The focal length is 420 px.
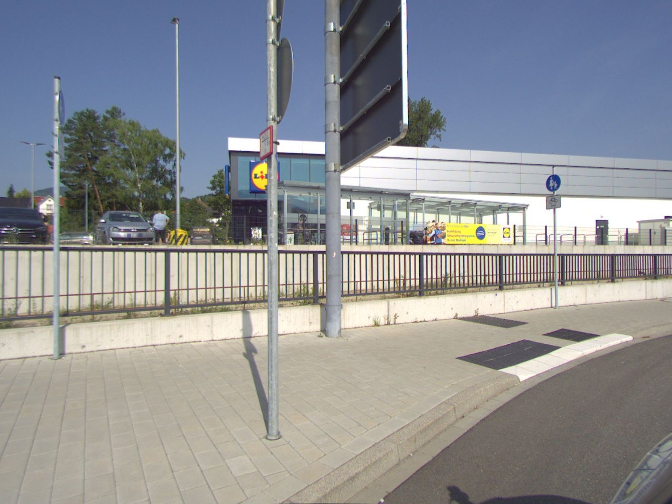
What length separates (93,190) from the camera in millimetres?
70299

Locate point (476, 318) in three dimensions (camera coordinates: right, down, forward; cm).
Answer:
(287, 131, 863)

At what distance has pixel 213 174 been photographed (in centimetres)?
7639

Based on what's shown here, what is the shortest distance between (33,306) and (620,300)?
16969mm

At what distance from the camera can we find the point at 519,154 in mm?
31282

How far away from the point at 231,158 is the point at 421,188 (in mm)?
13211

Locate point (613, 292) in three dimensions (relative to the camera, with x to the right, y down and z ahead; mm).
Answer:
(7714, 1081, 11823)

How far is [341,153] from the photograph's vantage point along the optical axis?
7.09m

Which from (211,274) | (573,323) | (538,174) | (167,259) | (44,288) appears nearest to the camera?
(167,259)

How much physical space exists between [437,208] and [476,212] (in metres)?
3.11

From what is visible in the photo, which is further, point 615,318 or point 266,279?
point 266,279

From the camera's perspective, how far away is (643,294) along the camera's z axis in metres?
12.7

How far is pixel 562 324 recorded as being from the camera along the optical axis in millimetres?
8079

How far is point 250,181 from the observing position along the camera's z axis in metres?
26.6

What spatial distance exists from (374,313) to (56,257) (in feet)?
34.7

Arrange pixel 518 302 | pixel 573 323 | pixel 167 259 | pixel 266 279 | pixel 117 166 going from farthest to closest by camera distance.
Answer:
1. pixel 117 166
2. pixel 266 279
3. pixel 518 302
4. pixel 573 323
5. pixel 167 259

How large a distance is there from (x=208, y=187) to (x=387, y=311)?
75.0 m

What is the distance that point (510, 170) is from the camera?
1230 inches

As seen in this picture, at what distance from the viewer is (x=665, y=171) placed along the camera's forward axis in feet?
113

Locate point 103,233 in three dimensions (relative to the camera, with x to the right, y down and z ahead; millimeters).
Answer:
(-7583, -579, 13432)

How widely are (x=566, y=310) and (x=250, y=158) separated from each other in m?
21.3

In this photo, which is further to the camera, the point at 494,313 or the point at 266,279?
the point at 266,279

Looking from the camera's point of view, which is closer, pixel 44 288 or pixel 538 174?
pixel 44 288
